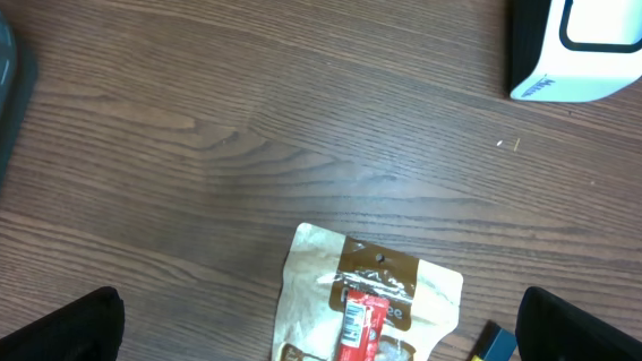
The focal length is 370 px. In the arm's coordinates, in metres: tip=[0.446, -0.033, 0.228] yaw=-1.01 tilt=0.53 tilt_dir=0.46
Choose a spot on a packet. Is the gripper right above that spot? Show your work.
Packet: pixel (337, 264)
Where the gripper would land: (299, 236)
Error right in the picture ~ 0.034 m
Error up in the picture ~ -0.023 m
Picture right, in the arm's axes = (cos(yaw), sin(yaw)) = (cos(-1.01), sin(-1.01)) = (0.532, -0.847)
Picture up, in the arm's axes = (-sin(yaw), cos(yaw)) = (0.847, 0.532)
Move = error right * picture right + error up * picture up = 0.034 * (0.532, -0.847) + (-0.023) * (0.847, 0.532) = (-0.001, -0.041) m
New position = tip + move = (0.446, -0.033) + (-0.001, -0.041) = (0.445, -0.074) m
Length of the move = sqrt((-0.001)**2 + (-0.041)**2) = 0.041 m
Lined up (within 0.02 m)? 0.041 >= 0.02, so no
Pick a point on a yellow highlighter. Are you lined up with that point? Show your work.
Yellow highlighter: pixel (490, 359)
Where the gripper would land: (299, 236)
Error right in the picture ~ 0.166 m
Error up in the picture ~ -0.104 m
Picture right, in the arm's axes = (cos(yaw), sin(yaw)) = (cos(-1.01), sin(-1.01)) = (0.532, -0.847)
Picture up, in the arm's axes = (-sin(yaw), cos(yaw)) = (0.847, 0.532)
Move = error right * picture right + error up * picture up = 0.166 * (0.532, -0.847) + (-0.104) * (0.847, 0.532) = (0.000, -0.196) m
New position = tip + move = (0.446, -0.033) + (0.000, -0.196) = (0.446, -0.229) m
Length of the move = sqrt(0.000**2 + (-0.196)**2) = 0.196 m
Lined up (within 0.02 m)? 0.196 >= 0.02, so no
